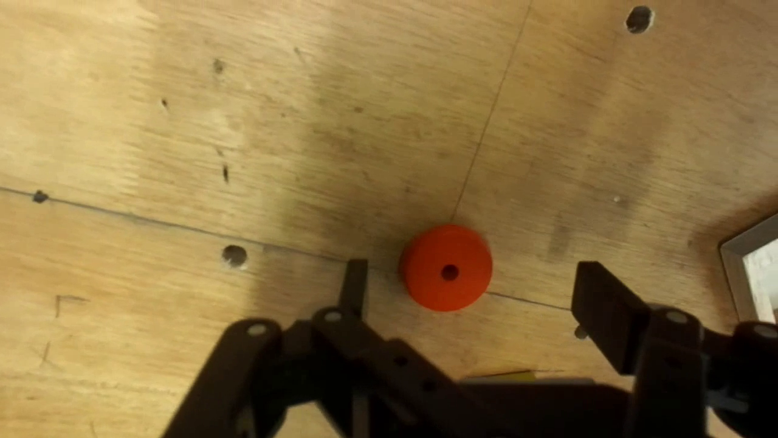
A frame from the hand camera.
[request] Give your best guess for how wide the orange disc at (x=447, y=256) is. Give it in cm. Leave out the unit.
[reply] 3.2
